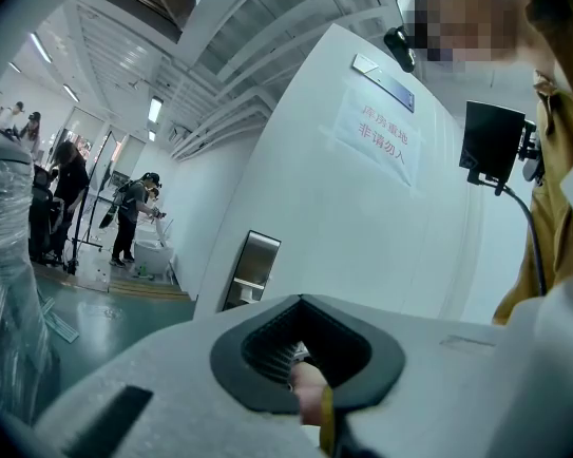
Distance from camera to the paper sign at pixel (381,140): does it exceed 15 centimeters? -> Yes
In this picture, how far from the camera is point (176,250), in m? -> 2.688 meters
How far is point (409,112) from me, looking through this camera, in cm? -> 39.1 centimeters
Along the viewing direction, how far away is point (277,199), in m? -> 0.310 meters
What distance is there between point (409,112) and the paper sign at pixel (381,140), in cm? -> 24.4 centimeters
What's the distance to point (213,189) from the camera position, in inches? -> 96.6 inches
